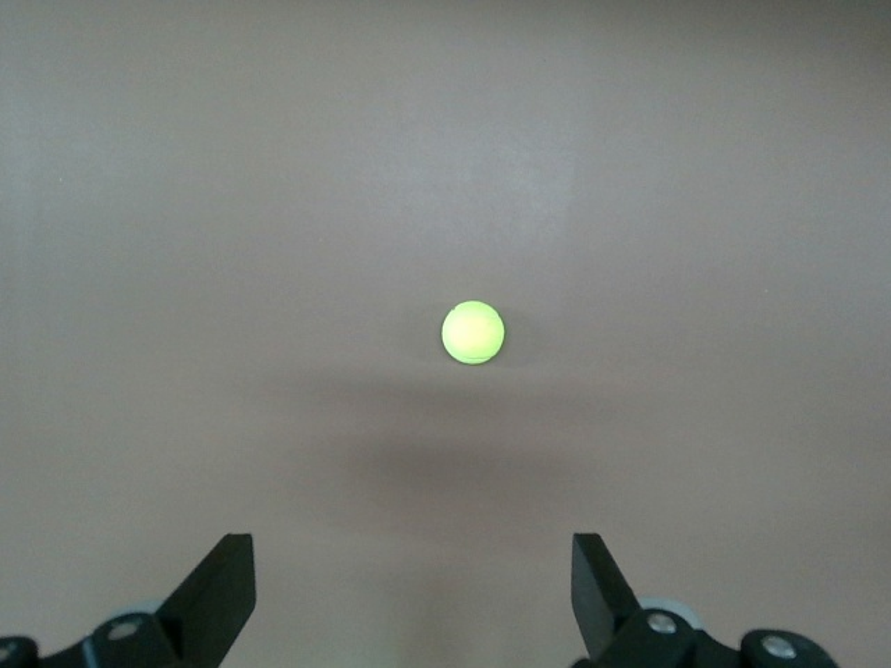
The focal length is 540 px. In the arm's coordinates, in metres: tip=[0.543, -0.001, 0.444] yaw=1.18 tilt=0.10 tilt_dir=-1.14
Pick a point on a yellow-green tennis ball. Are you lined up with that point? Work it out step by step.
Yellow-green tennis ball: pixel (471, 326)
Going straight down, the gripper lands at: (467, 336)
Error right in the image ≈ 0.004 m
Error up in the image ≈ 0.010 m
Image right, in the arm's axes = (cos(yaw), sin(yaw)) = (cos(1.18), sin(1.18)) = (0.381, 0.925)
Image up, in the arm's axes = (-sin(yaw), cos(yaw)) = (-0.925, 0.381)
Move = error right × image right + error up × image up = 0.004 × (0.381, 0.925) + 0.010 × (-0.925, 0.381) = (-0.008, 0.008) m
Target = tip + move = (0.543, -0.001) + (-0.008, 0.008) = (0.535, 0.007) m
Distance to move = √((-0.008)² + 0.008²) = 0.011 m
Lined up (within 0.02 m)? 0.011 < 0.02, so yes
